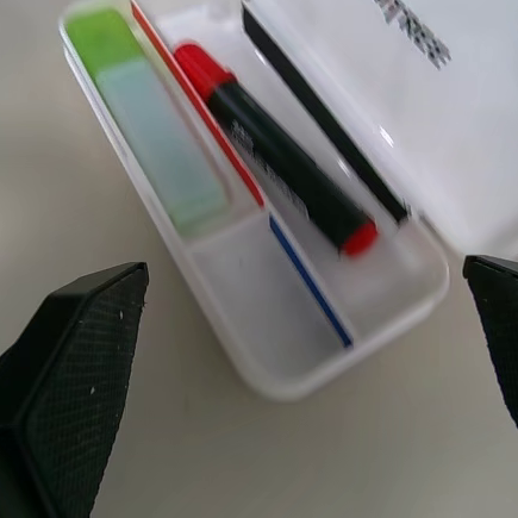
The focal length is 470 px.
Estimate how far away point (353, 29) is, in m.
0.194
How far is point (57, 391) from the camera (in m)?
0.061
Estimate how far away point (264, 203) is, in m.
0.187
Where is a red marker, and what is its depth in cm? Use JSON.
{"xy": [247, 123], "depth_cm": 19.5}
